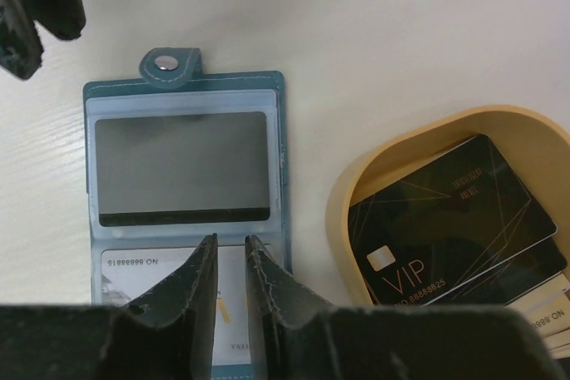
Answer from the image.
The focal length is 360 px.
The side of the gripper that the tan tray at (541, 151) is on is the right.
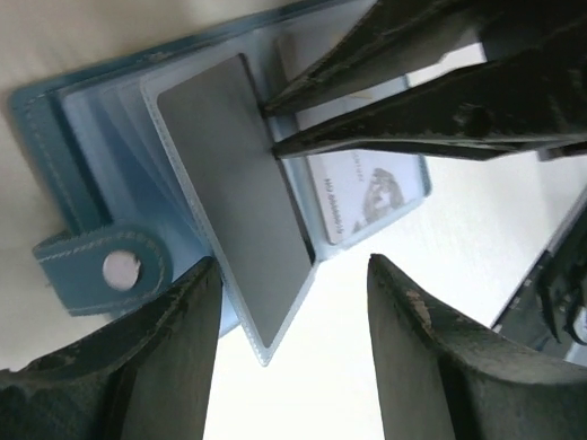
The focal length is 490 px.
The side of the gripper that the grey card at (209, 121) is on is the left.
